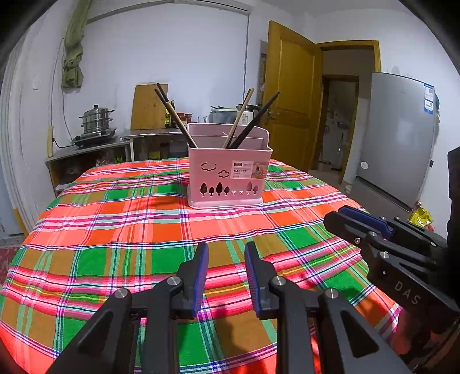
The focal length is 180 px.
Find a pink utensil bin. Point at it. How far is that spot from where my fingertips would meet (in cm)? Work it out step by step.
Where the fingertips would meet: pixel (227, 247), depth ~ 13.1 cm
Pink utensil bin: pixel (224, 177), depth ~ 30.4 cm
Ahead = object depth - fingertip depth = 30.4 - 13.1 = 17.3 cm
Right of the fingertips ~ -0.6 cm
Down from the fingertips ~ -7.6 cm
Distance = sqrt(ahead**2 + right**2 + down**2) = sqrt(17.3**2 + (-0.6)**2 + (-7.6)**2) = 18.9 cm
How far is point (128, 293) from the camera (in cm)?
6.3
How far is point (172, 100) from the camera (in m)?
1.42
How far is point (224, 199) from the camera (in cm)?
32.8
